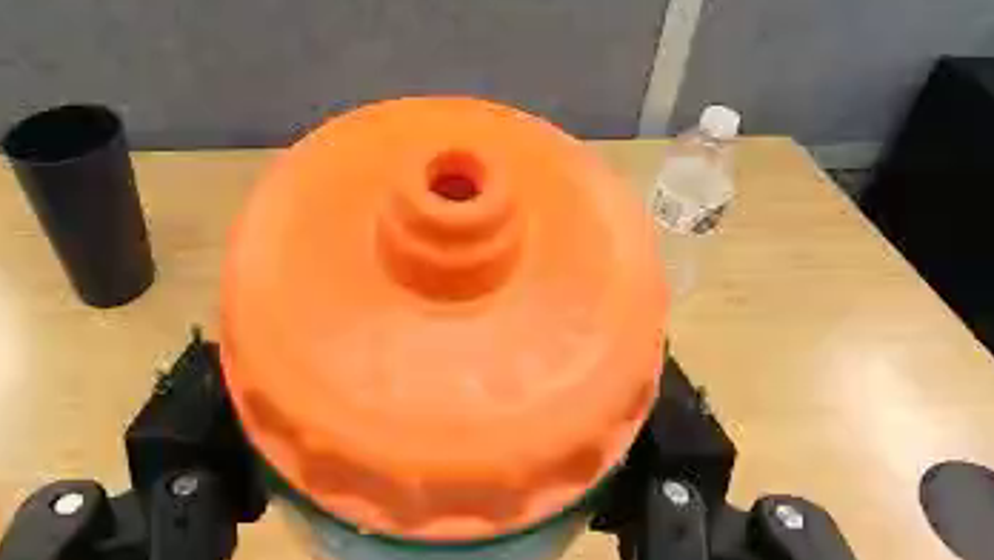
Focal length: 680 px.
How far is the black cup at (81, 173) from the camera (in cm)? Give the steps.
True span ≈ 17.5 cm
Endpoints: (49, 110), (140, 291)
Span in the image = √((140 - 49)² + (291 - 110)²) = 203 px
Depth = focal length · true span / span in the image = 680 · 17.5 / 203 = 58.6 cm
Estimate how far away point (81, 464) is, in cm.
49.6
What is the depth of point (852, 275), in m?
0.675
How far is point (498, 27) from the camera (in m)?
0.785
